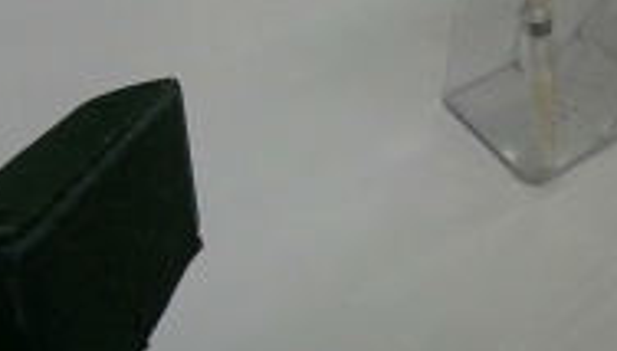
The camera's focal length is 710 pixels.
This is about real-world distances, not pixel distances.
How long would a straight line from point (329, 273) to point (385, 326) be? Tell me briefly.
=> About 0.027 m, straight-line.
Which one's nearer, point (297, 11) or point (70, 168)? Tell me briefly.
=> I'd say point (70, 168).
How big is the depth gap between point (231, 44) and point (329, 273)? Tell me briefly.
=> Just about 0.078 m.
Between point (34, 63) and point (234, 224), which is further from where the shot was taken? Tell me briefly.
=> That's point (34, 63).
What's the camera depth reading for point (385, 326)? Tell me briefly.
=> Its depth is about 0.233 m.
